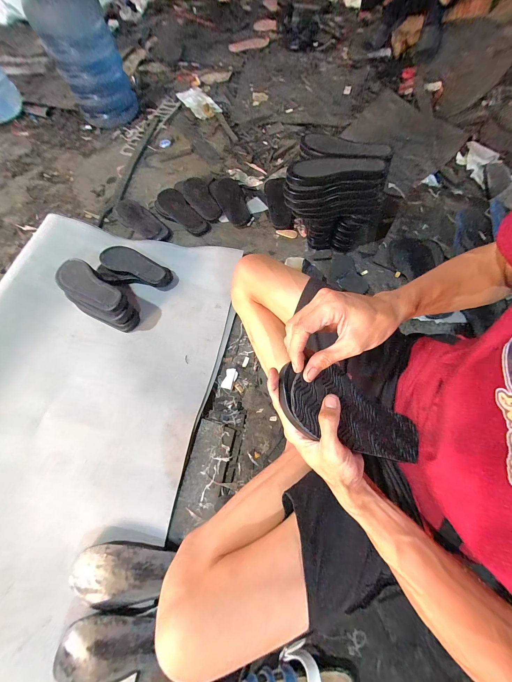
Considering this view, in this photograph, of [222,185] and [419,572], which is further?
[222,185]

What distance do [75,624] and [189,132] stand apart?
1.622 meters

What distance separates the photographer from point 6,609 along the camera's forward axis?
47.0 cm

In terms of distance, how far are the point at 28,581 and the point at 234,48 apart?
227.5 centimetres

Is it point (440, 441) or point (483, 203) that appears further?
point (483, 203)

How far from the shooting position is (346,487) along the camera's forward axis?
0.284 metres

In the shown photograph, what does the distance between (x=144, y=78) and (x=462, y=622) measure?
7.142ft

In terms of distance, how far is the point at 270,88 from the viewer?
119.0 centimetres

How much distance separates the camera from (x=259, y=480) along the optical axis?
40.7 centimetres

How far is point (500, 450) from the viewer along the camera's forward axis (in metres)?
0.243

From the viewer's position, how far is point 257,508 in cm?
36.0

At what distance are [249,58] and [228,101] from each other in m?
0.416

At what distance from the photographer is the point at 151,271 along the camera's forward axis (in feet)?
2.343

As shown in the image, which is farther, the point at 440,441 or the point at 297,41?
the point at 297,41

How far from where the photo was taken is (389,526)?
278mm

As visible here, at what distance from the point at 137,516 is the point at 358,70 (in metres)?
2.055

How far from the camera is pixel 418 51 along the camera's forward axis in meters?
1.033

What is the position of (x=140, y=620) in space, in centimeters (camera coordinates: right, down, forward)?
(-20.9, 50.6, 43.6)

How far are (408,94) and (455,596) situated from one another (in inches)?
63.44

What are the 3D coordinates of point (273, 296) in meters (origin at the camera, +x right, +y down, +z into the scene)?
(0.037, -0.093, 0.501)

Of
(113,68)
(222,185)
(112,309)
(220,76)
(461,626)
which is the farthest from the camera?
(220,76)

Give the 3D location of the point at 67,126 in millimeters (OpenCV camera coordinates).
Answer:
(-937, -1065, 1197)

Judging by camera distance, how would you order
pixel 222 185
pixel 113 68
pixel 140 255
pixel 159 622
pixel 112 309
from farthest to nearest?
1. pixel 113 68
2. pixel 222 185
3. pixel 140 255
4. pixel 112 309
5. pixel 159 622
